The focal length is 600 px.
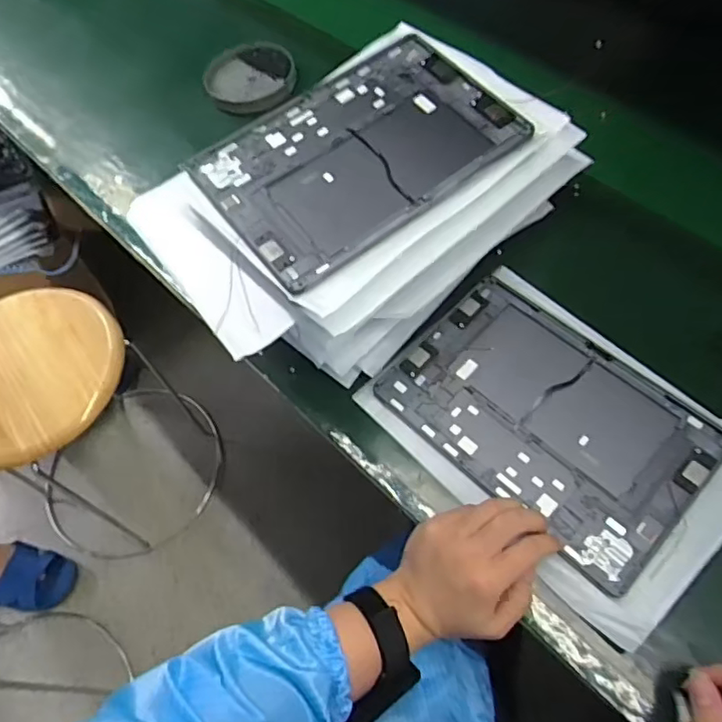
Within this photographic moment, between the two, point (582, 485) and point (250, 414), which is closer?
point (582, 485)

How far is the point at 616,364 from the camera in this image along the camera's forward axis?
0.53 metres

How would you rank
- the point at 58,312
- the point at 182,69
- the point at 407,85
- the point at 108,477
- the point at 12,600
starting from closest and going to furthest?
the point at 407,85
the point at 182,69
the point at 58,312
the point at 12,600
the point at 108,477

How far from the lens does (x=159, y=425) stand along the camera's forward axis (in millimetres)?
1337

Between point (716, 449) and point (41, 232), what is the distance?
49.19 inches

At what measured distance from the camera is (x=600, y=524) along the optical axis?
46.7 cm

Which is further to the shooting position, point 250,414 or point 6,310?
point 250,414

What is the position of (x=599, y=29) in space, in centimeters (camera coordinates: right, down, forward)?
(38.9, -54.0, 95.9)

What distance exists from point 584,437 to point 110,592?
3.331 ft

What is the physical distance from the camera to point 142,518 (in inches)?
51.27

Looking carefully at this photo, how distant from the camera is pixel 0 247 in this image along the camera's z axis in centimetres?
122.5

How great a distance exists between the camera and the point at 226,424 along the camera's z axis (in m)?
1.31

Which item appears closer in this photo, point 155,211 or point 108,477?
point 155,211

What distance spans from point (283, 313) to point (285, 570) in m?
0.85

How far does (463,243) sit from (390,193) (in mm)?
73

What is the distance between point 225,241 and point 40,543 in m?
1.05

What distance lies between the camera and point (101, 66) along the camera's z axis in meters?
0.84

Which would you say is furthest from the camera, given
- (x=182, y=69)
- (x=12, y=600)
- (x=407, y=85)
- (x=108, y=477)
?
(x=108, y=477)

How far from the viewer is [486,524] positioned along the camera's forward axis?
1.426 feet

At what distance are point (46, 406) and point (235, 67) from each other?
54.9cm

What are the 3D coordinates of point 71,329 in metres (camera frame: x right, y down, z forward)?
(-0.459, -0.051, 0.965)

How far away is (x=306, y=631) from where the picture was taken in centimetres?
42.5

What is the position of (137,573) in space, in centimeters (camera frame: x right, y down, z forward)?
(-43.2, 41.1, 118.7)
